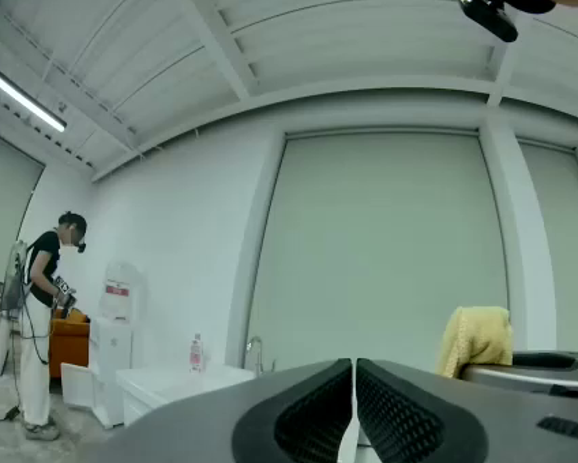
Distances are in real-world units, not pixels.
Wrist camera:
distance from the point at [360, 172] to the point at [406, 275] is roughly 0.80 metres
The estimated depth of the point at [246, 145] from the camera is 1.78 metres.
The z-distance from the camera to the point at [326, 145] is 1.63 metres.
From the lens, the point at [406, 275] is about 0.98 metres away.
